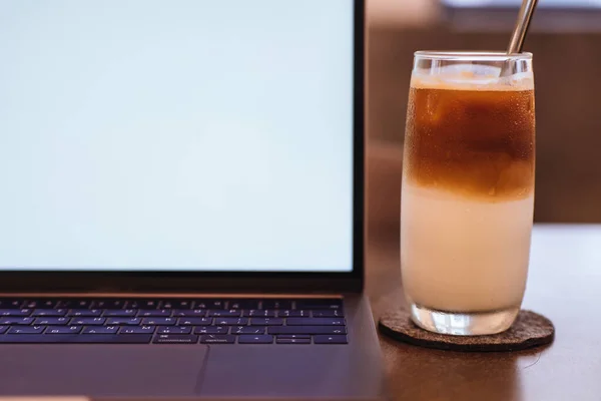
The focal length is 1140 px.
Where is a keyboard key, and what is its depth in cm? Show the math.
Position in the image: (307, 330)
Edge pixels: (267, 330), (346, 330)
Size in pixels = 346 - 267 = 79 px
True size ≈ 4.0 cm
Distance = focal length * true size / size in pixels = 1140 * 4.0 / 79 = 57.7 cm
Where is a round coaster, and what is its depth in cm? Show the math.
Position in the image: (495, 342)
Edge pixels: (381, 330), (553, 336)
Size in pixels = sqrt((553 - 381)^2 + (336 - 330)^2) = 172 px
True size ≈ 9.1 cm
Distance = focal length * true size / size in pixels = 1140 * 9.1 / 172 = 60.3 cm
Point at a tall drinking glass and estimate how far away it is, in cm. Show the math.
Position in the image: (467, 189)
Edge pixels: (461, 334), (473, 53)
Size in pixels = sqrt((473 - 461)^2 + (334 - 53)^2) = 281 px
True size ≈ 14.4 cm
Distance = focal length * true size / size in pixels = 1140 * 14.4 / 281 = 58.4 cm
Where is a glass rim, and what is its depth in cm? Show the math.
Position in the image: (472, 55)
Edge pixels: (414, 54), (531, 56)
Size in pixels = sqrt((531 - 414)^2 + (56 - 54)^2) = 117 px
True size ≈ 5.9 cm
Distance = focal length * true size / size in pixels = 1140 * 5.9 / 117 = 57.5 cm
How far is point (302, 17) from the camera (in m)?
0.640
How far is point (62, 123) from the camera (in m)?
0.645
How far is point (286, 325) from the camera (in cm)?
59.3
